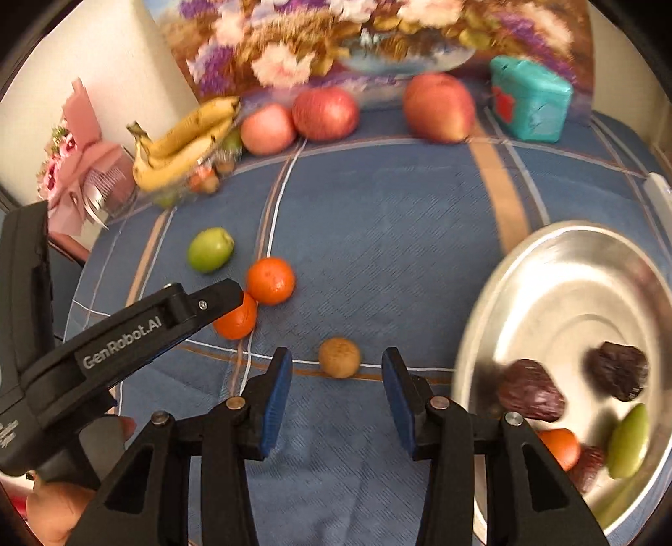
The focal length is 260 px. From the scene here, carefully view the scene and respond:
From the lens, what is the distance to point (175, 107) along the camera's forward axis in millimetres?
340

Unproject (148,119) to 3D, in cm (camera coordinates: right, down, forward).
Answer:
(-40.0, -36.1, 35.0)

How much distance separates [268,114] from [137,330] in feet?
0.956

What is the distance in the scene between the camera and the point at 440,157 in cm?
20.7

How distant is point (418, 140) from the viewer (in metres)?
0.228

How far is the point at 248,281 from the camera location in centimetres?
18.8

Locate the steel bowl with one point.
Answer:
(563, 269)

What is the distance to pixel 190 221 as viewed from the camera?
0.293 m

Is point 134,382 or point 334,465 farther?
point 134,382

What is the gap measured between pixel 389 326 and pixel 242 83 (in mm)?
367

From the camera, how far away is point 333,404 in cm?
15.6

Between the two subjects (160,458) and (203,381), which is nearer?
(160,458)

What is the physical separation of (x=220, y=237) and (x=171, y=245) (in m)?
0.128

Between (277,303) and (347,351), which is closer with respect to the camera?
(347,351)

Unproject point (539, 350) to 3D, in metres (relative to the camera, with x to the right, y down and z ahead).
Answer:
(0.134, 0.041, 0.127)

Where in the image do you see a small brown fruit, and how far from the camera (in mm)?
[339,358], 149 mm

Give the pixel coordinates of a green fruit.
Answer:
(628, 441)

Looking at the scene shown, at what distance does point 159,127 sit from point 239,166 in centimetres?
31.4

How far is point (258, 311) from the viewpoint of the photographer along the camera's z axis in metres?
0.203

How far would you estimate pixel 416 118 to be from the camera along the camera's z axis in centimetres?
20.3

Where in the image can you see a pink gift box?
[84,168]
